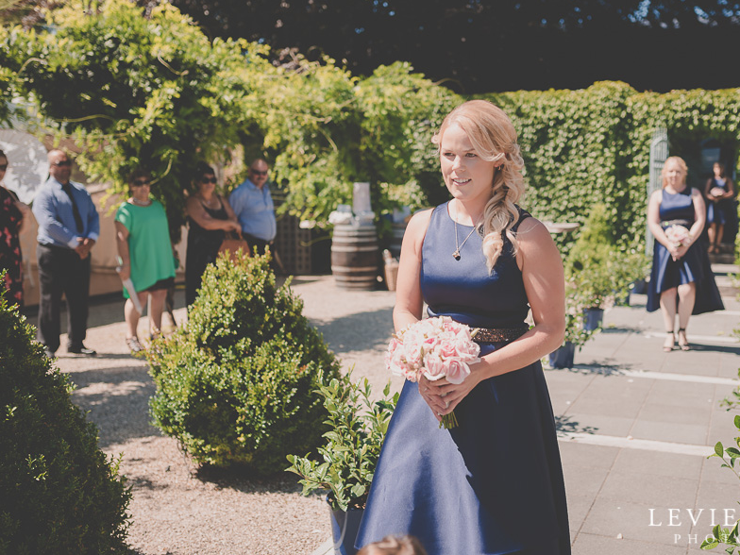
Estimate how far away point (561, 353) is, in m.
6.637
